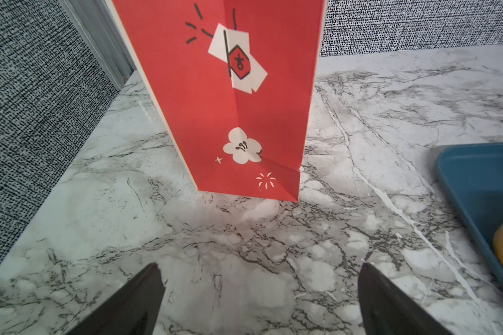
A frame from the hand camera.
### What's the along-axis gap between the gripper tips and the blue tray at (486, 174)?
The blue tray: 10.4 cm.

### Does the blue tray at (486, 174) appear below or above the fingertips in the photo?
In the photo, the blue tray at (486, 174) is above the fingertips.

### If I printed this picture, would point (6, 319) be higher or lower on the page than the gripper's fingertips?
Point (6, 319) is lower in the picture.

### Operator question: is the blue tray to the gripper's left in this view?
no

